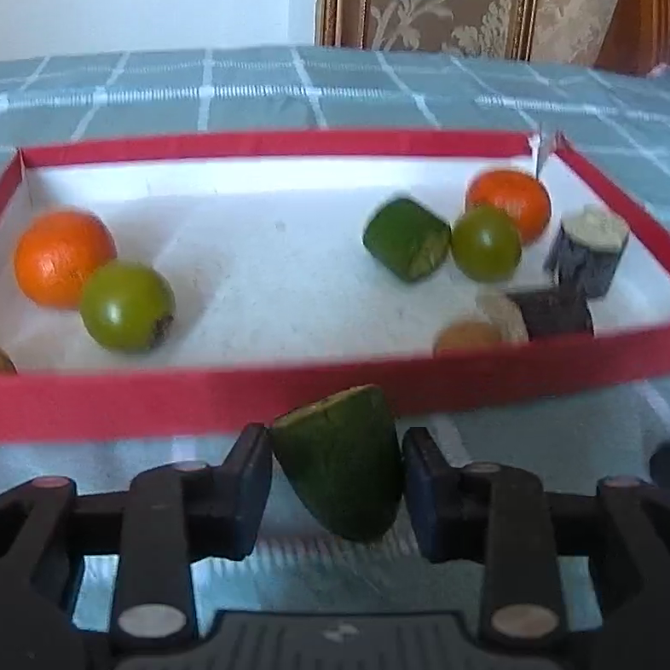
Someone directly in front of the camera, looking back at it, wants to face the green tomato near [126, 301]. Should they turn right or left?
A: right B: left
A
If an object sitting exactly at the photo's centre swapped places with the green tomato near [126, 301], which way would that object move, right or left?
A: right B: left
B
